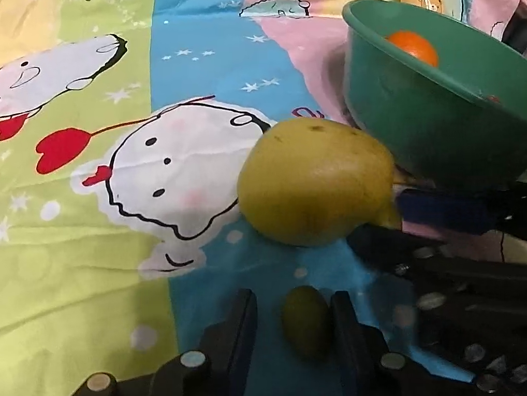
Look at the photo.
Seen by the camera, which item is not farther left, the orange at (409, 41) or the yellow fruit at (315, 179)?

the orange

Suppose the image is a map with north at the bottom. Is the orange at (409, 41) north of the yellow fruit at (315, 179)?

no

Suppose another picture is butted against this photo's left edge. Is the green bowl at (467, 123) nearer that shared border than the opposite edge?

no

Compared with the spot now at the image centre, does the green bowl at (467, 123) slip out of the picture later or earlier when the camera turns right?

later

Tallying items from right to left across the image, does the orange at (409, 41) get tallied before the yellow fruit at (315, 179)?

yes

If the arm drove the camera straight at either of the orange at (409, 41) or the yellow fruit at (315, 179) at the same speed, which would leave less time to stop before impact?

the yellow fruit

